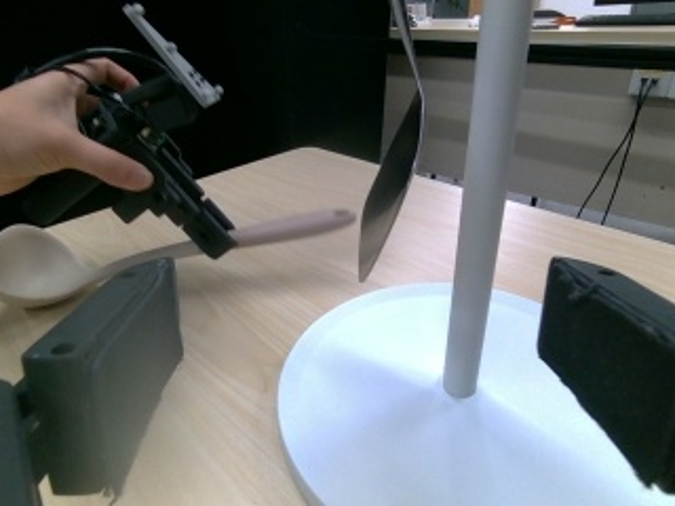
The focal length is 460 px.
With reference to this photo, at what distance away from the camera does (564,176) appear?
4.565ft

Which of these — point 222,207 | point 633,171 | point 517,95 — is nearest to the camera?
point 517,95

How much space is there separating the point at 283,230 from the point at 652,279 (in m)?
0.288

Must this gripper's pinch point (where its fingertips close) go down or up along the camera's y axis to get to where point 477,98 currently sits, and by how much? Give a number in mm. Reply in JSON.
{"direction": "up", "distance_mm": 69}

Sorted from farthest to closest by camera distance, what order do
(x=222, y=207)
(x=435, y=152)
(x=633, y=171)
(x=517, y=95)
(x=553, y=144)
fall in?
(x=435, y=152)
(x=553, y=144)
(x=633, y=171)
(x=222, y=207)
(x=517, y=95)

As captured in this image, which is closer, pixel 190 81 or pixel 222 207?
pixel 190 81

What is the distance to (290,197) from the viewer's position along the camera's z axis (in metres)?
0.534

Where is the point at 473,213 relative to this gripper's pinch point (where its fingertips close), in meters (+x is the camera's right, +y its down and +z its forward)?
(0.054, -0.025, 0.088)

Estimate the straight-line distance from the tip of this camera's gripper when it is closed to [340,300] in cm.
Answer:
24.0

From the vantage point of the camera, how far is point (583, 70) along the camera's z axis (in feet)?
4.105

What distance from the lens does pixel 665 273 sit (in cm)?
36.8

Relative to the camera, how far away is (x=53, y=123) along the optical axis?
10.60 inches

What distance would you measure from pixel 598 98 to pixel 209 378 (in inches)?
52.59

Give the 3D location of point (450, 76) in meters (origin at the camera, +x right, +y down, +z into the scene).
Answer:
(0.369, -0.579, 1.518)

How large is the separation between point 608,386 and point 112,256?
43.6 centimetres

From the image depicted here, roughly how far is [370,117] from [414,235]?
101.0 cm

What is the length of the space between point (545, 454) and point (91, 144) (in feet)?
1.001

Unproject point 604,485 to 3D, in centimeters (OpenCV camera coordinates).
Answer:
(11.6, 10.2, 20.3)

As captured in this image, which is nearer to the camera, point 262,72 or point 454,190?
point 454,190

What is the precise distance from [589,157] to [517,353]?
1.252m

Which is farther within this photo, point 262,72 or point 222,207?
point 262,72

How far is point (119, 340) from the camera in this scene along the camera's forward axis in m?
0.068

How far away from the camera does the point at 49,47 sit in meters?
1.052

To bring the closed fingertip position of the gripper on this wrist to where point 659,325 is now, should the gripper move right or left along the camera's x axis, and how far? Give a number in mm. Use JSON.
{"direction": "right", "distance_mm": 46}

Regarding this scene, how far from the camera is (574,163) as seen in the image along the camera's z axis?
4.449ft

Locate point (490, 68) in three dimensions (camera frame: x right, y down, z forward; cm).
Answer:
(5.7, -6.9, 17.4)

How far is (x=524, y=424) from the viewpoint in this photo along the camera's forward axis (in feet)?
0.767
